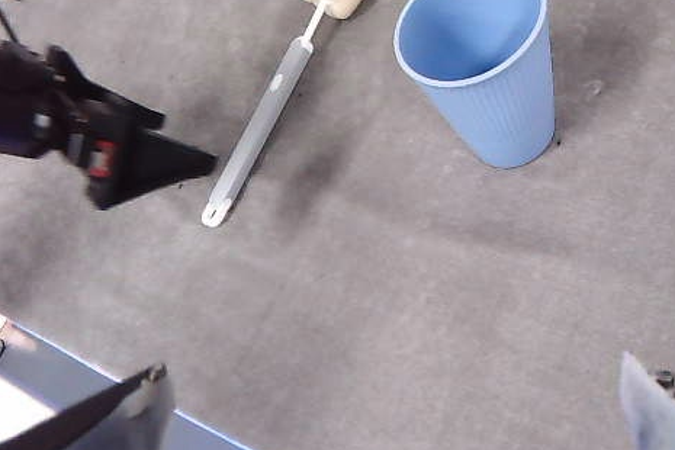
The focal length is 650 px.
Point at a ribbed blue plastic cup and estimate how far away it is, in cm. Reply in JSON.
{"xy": [471, 32], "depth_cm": 39.1}
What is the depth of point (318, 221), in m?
0.47
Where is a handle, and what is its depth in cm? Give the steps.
Location: (293, 63)
Opposite edges: (207, 226), (305, 39)
Span in pixels = √((305 − 207)² + (226 − 39)²) = 211 px
Real span ≈ 16.6 cm
Depth = focal length × real span ÷ span in pixels = 650 × 16.6 ÷ 211 = 51.1 cm
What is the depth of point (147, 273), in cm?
50.9
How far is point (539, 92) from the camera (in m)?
0.36
